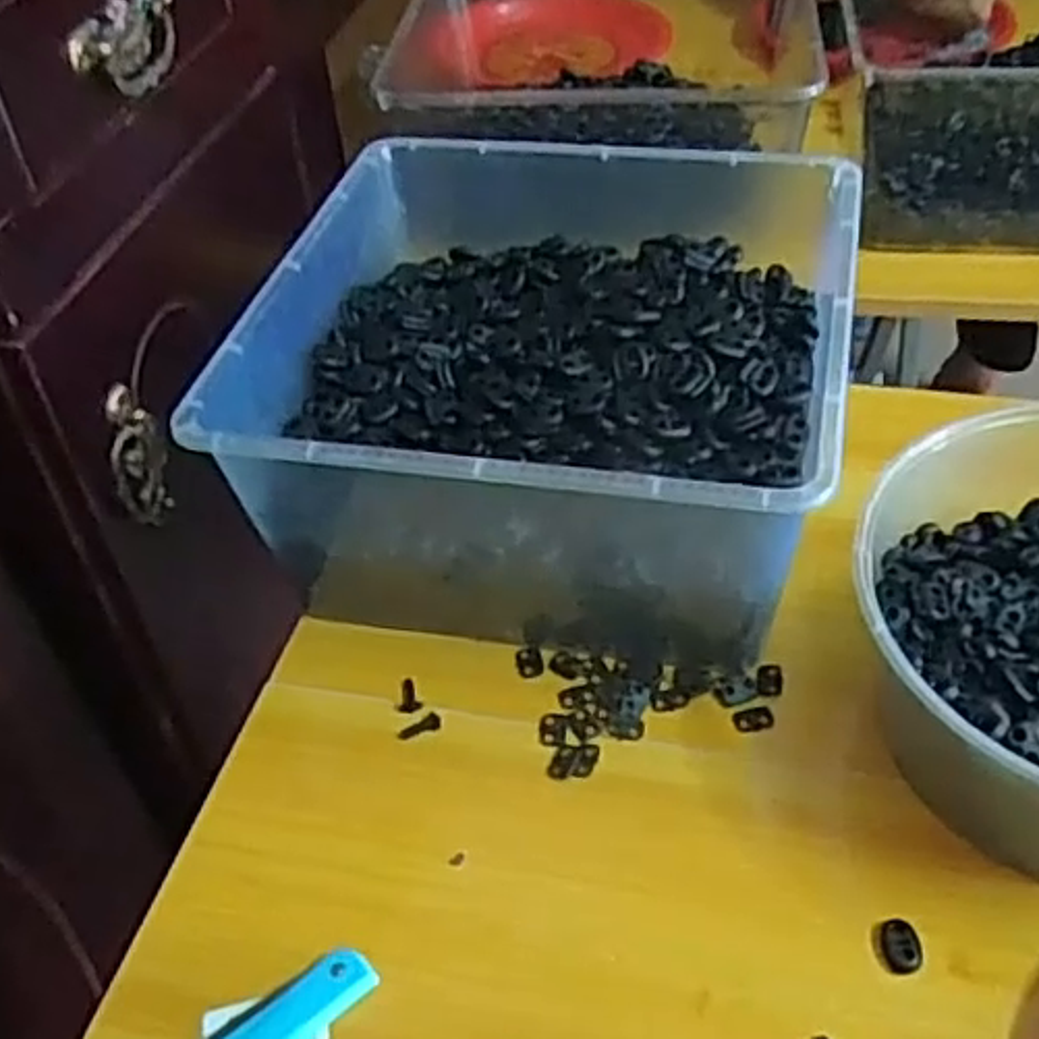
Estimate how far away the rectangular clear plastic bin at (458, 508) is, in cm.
64.8
